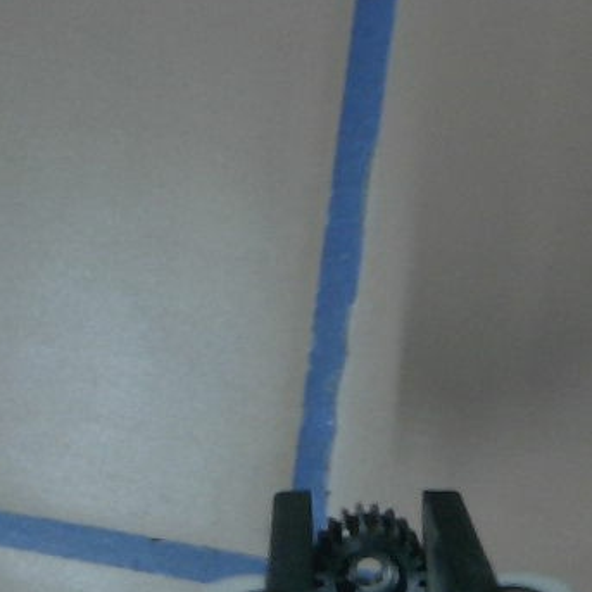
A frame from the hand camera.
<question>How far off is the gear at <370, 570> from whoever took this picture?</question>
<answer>15.3 cm</answer>
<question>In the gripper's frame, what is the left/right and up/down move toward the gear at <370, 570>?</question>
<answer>0.0 cm right, 0.2 cm down</answer>
